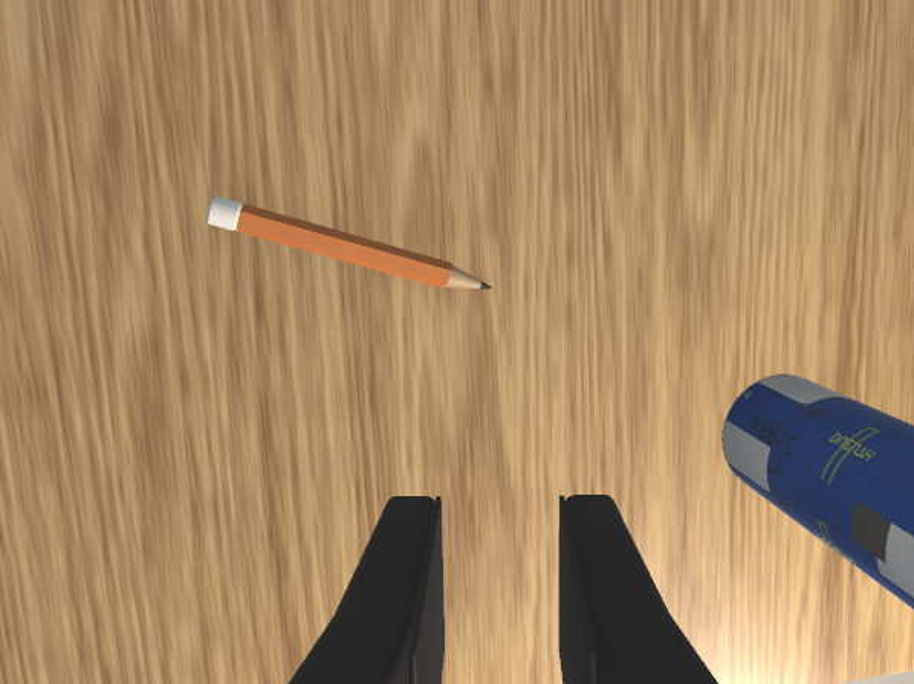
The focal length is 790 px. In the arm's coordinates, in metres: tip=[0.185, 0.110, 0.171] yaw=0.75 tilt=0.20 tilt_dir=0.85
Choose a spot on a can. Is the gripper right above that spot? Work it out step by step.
Can: pixel (867, 492)
Where the gripper would land: (393, 320)
Offset right in the image ≈ 0.143 m
Offset up in the image ≈ -0.046 m
Image right, in the arm's axes = (cos(yaw), sin(yaw)) = (cos(0.75), sin(0.75)) = (0.732, 0.682)
Image up, in the arm's axes = (-sin(yaw), cos(yaw)) = (-0.682, 0.732)
Move = offset right × image right + offset up × image up = 0.143 × (0.732, 0.682) + (-0.046) × (-0.682, 0.732) = (0.136, 0.064) m
Target = tip + move = (0.185, 0.110) + (0.136, 0.064) = (0.321, 0.174) m
Length of the move = √(0.136² + 0.064²) = 0.150 m
Lined up (within 0.02 m)? 0.150 ≥ 0.02, so no
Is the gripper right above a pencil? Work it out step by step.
Pencil: pixel (337, 245)
Where the gripper would land: (393, 320)
Offset right in the image ≈ -0.020 m
Offset up in the image ≈ 0.031 m
Image right, in the arm's axes = (cos(yaw), sin(yaw)) = (cos(0.75), sin(0.75)) = (0.732, 0.682)
Image up, in the arm's axes = (-sin(yaw), cos(yaw)) = (-0.682, 0.732)
Move = offset right × image right + offset up × image up = -0.020 × (0.732, 0.682) + 0.031 × (-0.682, 0.732) = (-0.036, 0.009) m
Target = tip + move = (0.185, 0.110) + (-0.036, 0.009) = (0.149, 0.119) m
Length of the move = √((-0.036)² + 0.009²) = 0.037 m
Lined up (within 0.02 m)? 0.037 ≥ 0.02, so no
